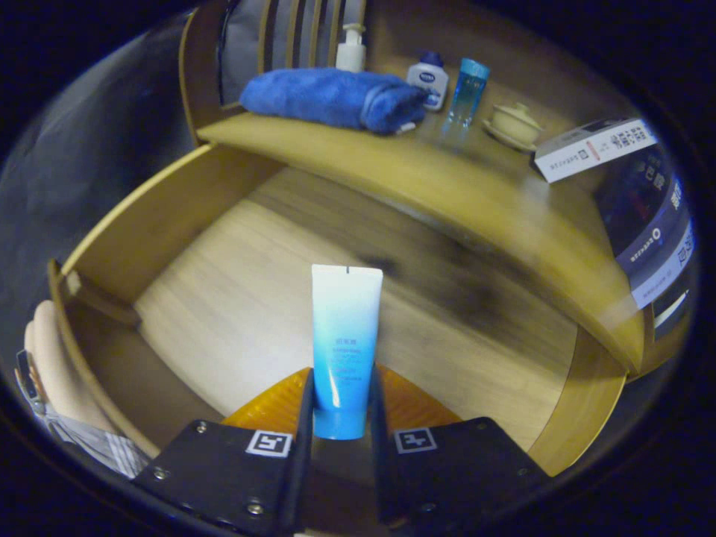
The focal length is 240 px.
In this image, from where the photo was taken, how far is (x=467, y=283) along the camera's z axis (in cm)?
23.2

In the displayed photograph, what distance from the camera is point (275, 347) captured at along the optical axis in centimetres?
18.7

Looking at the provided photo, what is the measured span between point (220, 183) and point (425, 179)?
0.705 ft

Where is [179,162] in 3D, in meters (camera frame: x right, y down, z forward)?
(-0.168, -0.121, 0.166)

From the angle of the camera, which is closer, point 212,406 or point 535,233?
point 535,233

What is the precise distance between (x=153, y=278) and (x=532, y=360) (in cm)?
42.7

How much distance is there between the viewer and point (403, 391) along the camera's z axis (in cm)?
10.2

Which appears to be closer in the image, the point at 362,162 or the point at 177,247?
the point at 362,162

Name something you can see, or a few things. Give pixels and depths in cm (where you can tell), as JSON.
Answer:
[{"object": "clear blue bottle", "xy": [468, 91]}, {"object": "saucer", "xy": [498, 133], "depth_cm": 22.4}, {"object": "wooden countertop", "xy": [426, 179], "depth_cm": 13.7}, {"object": "white-to-blue squeeze tube", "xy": [344, 335], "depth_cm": 11.9}, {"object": "slatted wooden panel", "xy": [293, 33]}, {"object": "blue cap", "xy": [430, 59]}]

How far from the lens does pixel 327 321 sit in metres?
0.119

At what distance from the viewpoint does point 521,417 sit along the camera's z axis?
157 millimetres

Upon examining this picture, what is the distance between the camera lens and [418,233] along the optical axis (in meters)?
0.261

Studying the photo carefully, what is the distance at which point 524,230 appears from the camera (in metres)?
0.124

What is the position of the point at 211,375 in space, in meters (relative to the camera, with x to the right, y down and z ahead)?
(-0.127, 0.107, 0.166)

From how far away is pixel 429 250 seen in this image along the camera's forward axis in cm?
25.0

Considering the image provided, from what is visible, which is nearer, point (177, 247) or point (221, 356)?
point (221, 356)

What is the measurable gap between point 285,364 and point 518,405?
232mm

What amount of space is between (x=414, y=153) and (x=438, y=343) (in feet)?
0.590
